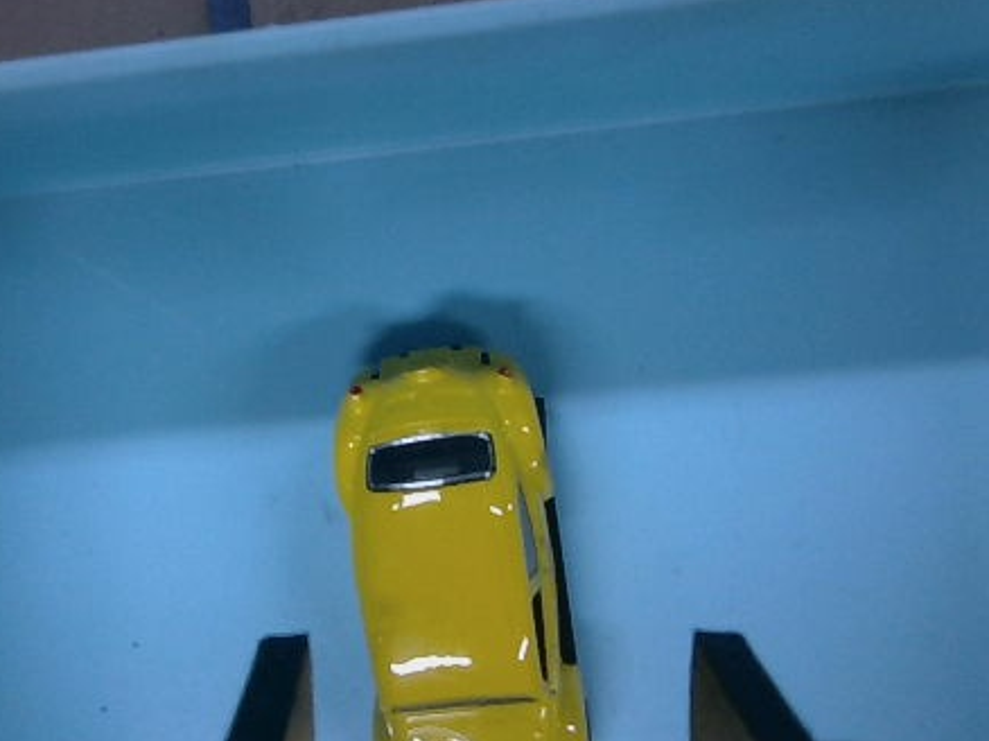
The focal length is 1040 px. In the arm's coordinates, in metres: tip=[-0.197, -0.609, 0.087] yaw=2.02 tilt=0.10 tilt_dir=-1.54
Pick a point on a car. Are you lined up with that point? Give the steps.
Car: pixel (445, 482)
Spot straight below the gripper: (508, 591)
Gap right in the picture: about -0.012 m
Gap up in the picture: about 0.021 m
Picture right, in the arm's axes = (cos(yaw), sin(yaw)) = (cos(2.02), sin(2.02)) = (-0.434, 0.901)
Picture up, in the arm's axes = (-sin(yaw), cos(yaw)) = (-0.901, -0.434)
Move = gap right * picture right + gap up * picture up = -0.012 * (-0.434, 0.901) + 0.021 * (-0.901, -0.434) = (-0.014, -0.020) m
Goal = tip + move = (-0.197, -0.609) + (-0.014, -0.020) = (-0.211, -0.629) m
Distance to move = sqrt((-0.014)^2 + (-0.020)^2) = 0.024 m
Lined up (within 0.02 m)? 0.024 >= 0.02, so no
